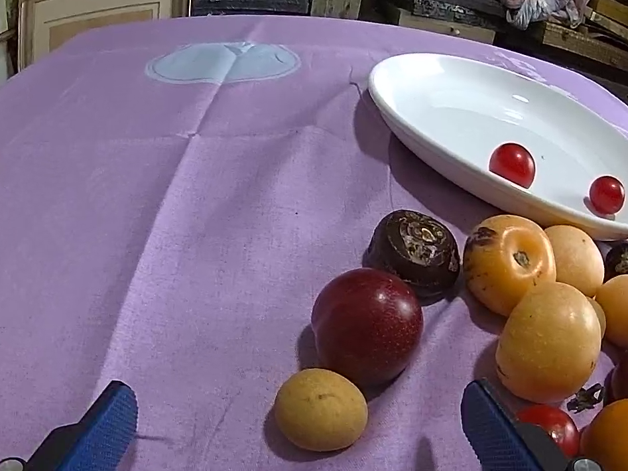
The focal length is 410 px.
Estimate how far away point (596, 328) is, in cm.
12.2
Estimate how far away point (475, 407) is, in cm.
10.4
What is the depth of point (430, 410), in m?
0.14
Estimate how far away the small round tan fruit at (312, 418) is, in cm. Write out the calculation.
Actual size ≈ 2.6 cm
Opposite edges: (289, 442), (350, 381)
Size in the image = √((350 - 289)² + (442 - 381)²) = 86 px
Distance = focal length · actual size / size in the image = 410 · 2.6 / 86 = 12.4 cm
